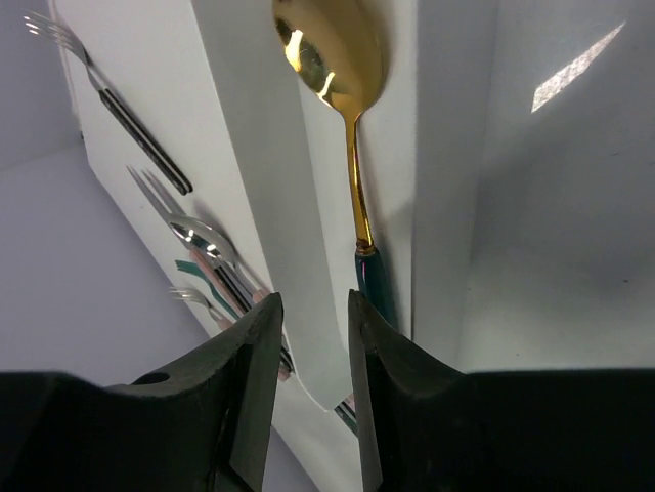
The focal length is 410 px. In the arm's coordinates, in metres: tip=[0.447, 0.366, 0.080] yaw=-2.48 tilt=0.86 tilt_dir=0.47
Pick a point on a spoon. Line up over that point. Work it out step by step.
Spoon: pixel (329, 36)
Going straight down, the gripper lands at: (371, 263)
Gap right in the picture ≈ -0.017 m
Gap up in the picture ≈ 0.083 m
Picture right, in the arm's axes = (cos(yaw), sin(yaw)) = (cos(-2.48), sin(-2.48)) = (-0.789, -0.614)
Picture up, in the arm's axes = (-sin(yaw), cos(yaw)) = (0.614, -0.789)
Move = gap right × picture right + gap up × picture up = -0.017 × (-0.789, -0.614) + 0.083 × (0.614, -0.789) = (0.064, -0.055) m
New position = tip + move = (0.447, 0.366) + (0.064, -0.055) = (0.511, 0.311) m
Distance to move = √(0.064² + (-0.055)²) = 0.084 m
Already lined up (within 0.02 m)? 0.084 ≥ 0.02, so no
